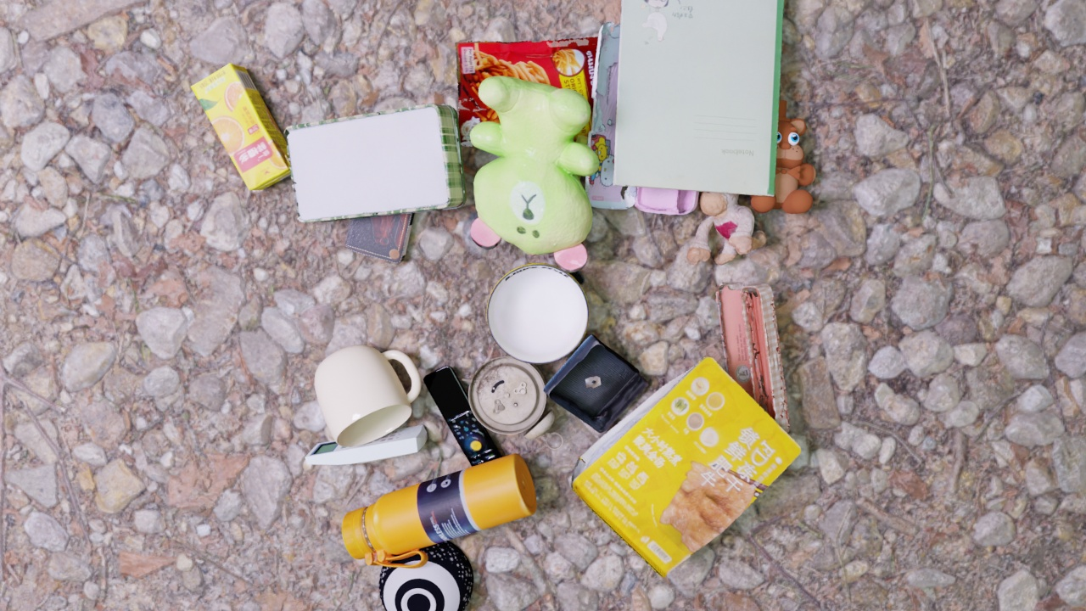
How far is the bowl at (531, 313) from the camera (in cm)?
91.4
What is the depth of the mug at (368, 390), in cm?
91.9
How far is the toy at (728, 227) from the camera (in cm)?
88.7
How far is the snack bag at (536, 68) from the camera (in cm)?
89.4
